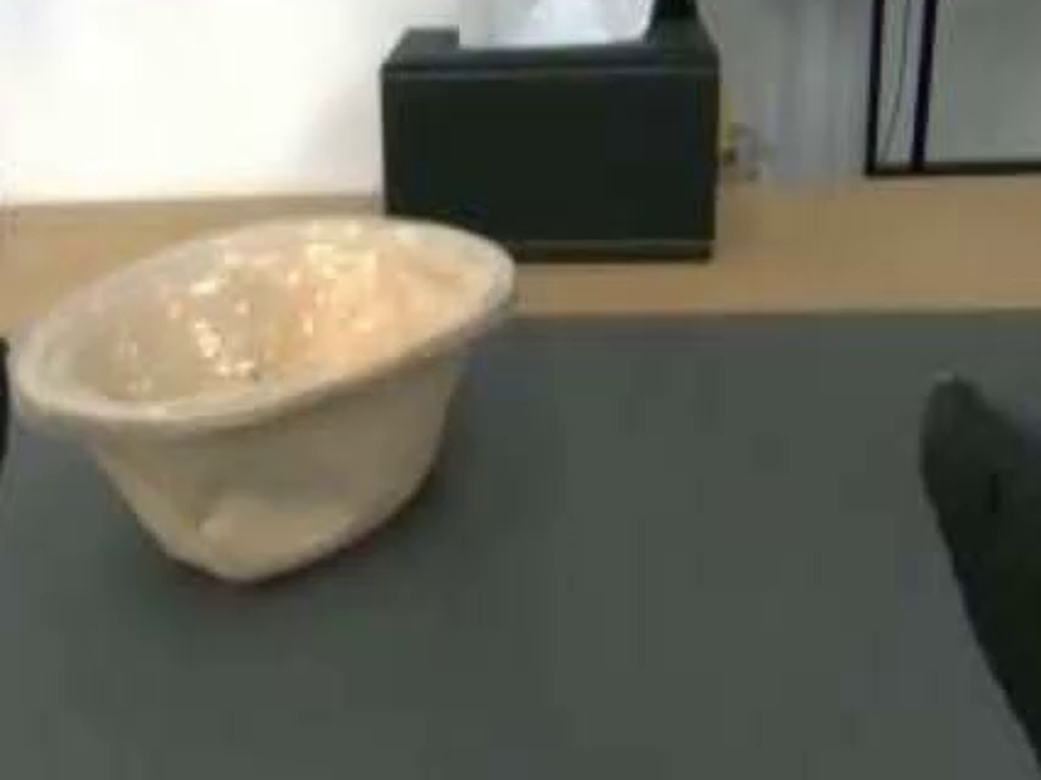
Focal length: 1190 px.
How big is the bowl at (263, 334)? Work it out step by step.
Real size ~ 13.7 cm
Endpoints: (173, 250), (420, 480)
Apparent size = sqrt((420 - 173)**2 + (480 - 250)**2) = 338 px
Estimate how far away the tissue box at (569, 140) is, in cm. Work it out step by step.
Real size ~ 19.7 cm
Endpoints: (384, 140), (717, 140)
Apparent size = 717 - 384 = 333 px
Distance from the camera = focal length * real size / apparent size = 1190 * 19.7 / 333 = 70.4 cm
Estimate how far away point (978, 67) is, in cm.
274.9
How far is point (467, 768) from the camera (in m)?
0.372
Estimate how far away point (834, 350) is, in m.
0.605
